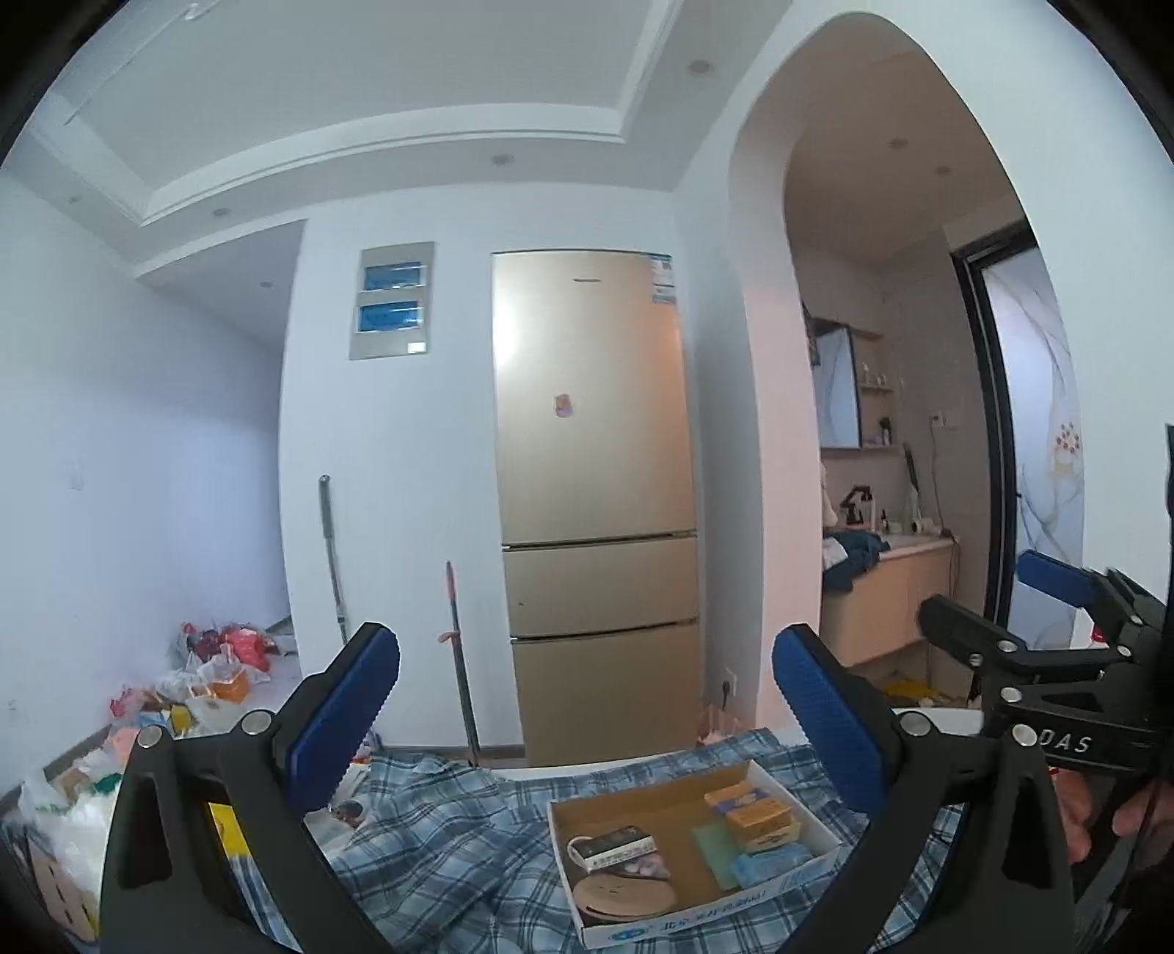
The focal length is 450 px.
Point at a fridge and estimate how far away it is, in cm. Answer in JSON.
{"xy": [593, 419], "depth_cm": 116.6}
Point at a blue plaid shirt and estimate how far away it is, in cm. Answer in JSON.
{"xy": [450, 859], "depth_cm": 30.7}
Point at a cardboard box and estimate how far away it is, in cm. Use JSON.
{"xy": [666, 809], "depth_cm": 41.1}
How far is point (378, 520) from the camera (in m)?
1.566
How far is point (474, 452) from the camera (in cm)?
162.2
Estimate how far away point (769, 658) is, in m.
1.332
